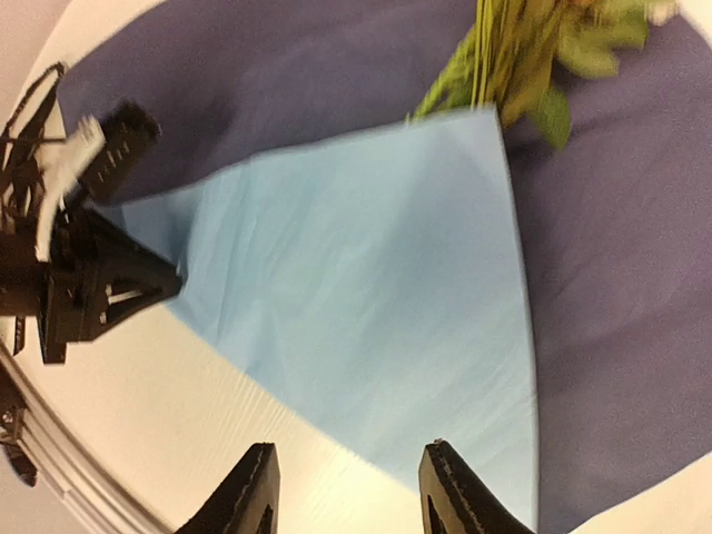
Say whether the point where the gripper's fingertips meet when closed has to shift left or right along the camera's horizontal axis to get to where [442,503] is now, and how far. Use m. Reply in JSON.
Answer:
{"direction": "right", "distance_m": 0.020}

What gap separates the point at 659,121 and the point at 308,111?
0.809ft

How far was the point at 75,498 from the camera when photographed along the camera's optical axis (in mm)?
286

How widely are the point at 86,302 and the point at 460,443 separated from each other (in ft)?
0.767

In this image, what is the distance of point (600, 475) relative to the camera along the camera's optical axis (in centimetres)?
19.6

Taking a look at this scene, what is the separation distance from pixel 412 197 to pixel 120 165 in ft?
0.536

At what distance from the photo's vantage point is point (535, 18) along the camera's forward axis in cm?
17.9

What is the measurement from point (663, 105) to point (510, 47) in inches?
5.03

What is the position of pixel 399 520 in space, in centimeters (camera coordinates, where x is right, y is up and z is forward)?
(3.6, -17.6, 22.6)

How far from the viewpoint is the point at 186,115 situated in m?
0.267

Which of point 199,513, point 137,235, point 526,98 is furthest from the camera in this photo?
point 137,235

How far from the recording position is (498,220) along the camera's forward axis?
8.12 inches

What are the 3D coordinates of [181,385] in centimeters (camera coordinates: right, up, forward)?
(-12.7, -9.0, 26.4)

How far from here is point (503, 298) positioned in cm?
21.0

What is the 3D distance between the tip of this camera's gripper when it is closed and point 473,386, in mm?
141

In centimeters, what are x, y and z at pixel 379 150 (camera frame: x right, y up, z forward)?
(1.9, 7.0, 22.2)

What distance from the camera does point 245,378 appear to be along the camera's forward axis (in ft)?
0.827

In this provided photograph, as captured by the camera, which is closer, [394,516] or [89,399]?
[394,516]

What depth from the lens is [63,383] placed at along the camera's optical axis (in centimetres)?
30.0

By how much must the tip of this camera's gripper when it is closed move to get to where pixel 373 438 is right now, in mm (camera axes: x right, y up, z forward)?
(14, -57, 132)

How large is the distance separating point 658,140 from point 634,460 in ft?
0.719

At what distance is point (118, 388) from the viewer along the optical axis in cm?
28.1

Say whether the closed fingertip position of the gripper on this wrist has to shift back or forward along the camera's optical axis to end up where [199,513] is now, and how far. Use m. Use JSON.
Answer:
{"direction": "back", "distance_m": 0.035}

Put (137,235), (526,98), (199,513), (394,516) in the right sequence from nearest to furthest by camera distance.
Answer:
1. (199,513)
2. (526,98)
3. (394,516)
4. (137,235)

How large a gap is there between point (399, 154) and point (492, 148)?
0.055 meters

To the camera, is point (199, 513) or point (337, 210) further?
point (337, 210)

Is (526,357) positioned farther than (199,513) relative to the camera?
Yes
